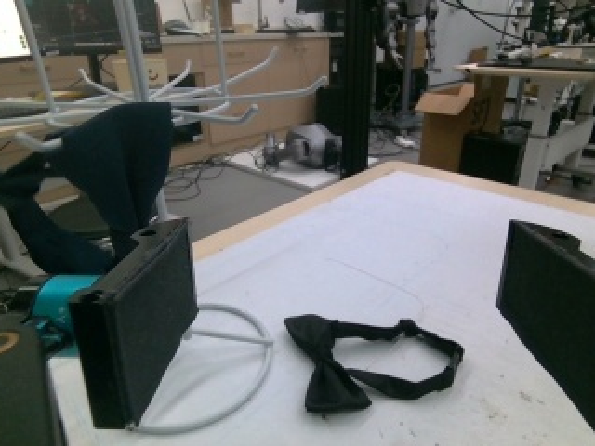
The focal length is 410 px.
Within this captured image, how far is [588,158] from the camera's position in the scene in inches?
104.09

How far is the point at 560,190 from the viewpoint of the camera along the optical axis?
2250mm

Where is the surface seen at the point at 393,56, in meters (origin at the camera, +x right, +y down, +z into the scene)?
(0.834, -1.447, 3.480)

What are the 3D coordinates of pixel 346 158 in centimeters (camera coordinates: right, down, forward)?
(19.7, -25.6, 161.1)

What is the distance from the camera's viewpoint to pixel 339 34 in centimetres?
349.7

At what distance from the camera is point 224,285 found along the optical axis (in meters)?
0.424

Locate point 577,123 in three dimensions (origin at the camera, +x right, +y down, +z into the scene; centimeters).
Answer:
(154.9, -55.1, 217.9)

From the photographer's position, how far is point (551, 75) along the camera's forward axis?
1.638 m

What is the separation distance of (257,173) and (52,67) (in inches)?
49.50

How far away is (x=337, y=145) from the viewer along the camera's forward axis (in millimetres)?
2601

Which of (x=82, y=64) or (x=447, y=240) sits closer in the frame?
(x=447, y=240)

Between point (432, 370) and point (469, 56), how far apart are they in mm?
5005

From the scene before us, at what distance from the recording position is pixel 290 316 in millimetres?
352

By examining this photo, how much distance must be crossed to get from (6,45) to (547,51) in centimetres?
249.5

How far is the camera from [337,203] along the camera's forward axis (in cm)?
60.9

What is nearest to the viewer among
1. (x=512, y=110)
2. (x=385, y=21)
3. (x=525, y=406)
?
(x=525, y=406)

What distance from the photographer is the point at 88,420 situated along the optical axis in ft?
0.919

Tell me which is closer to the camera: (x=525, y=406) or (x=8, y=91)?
(x=525, y=406)

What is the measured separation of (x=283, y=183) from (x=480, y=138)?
3.771ft

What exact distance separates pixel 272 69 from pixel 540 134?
2.008 metres

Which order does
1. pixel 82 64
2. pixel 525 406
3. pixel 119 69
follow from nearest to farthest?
1. pixel 525 406
2. pixel 119 69
3. pixel 82 64

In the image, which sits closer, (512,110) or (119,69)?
(119,69)

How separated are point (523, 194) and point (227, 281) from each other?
528 millimetres
